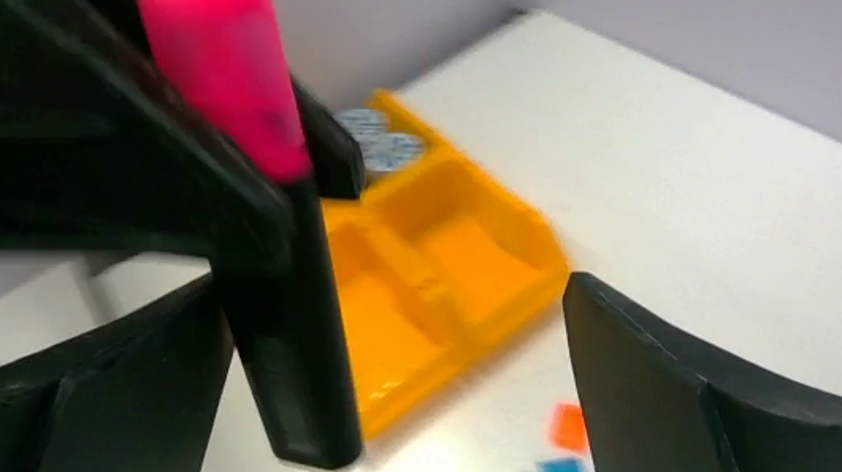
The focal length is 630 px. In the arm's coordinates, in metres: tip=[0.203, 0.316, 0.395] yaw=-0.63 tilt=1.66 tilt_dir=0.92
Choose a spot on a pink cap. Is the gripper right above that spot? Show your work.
Pink cap: pixel (211, 29)
Spot straight below the gripper: (399, 285)
Error right in the image ≈ -0.015 m
Error up in the image ≈ 0.000 m
Image right, in the arm's axes = (cos(yaw), sin(yaw)) = (cos(-0.63), sin(-0.63)) = (0.808, -0.589)
Image up, in the arm's axes = (-sin(yaw), cos(yaw)) = (0.589, 0.808)
Move = error right × image right + error up × image up = -0.015 × (0.808, -0.589) + 0.000 × (0.589, 0.808) = (-0.012, 0.009) m
New position = tip + move = (0.203, 0.316) + (-0.012, 0.009) = (0.191, 0.325) m
Distance to move = √((-0.012)² + 0.009²) = 0.015 m
Lined up (within 0.02 m)? 0.015 < 0.02, so yes
